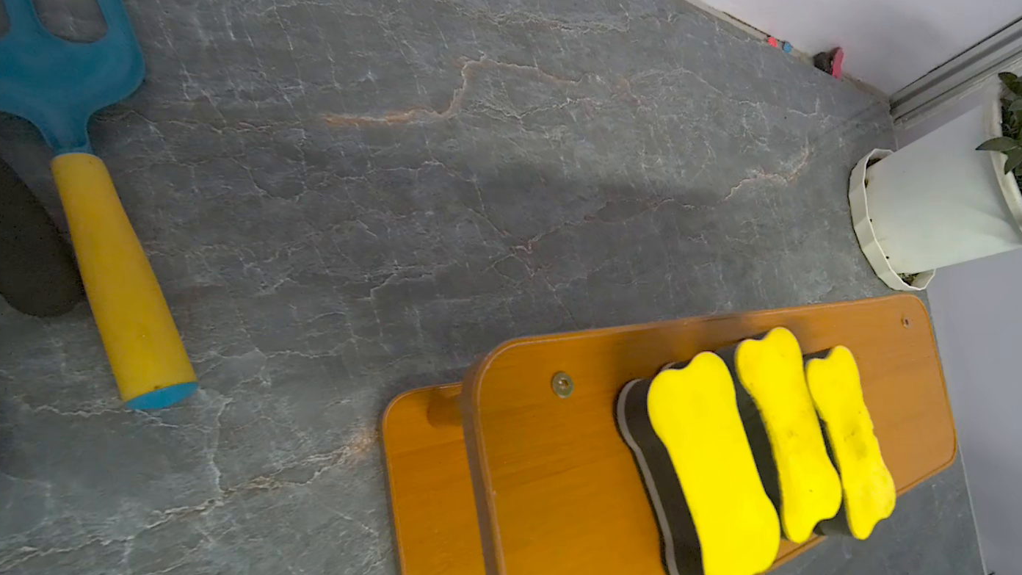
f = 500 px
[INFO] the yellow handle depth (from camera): 7.8 in
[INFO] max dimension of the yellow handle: 4.1 in
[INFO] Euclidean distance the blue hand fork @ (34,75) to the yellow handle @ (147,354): 4.8 in
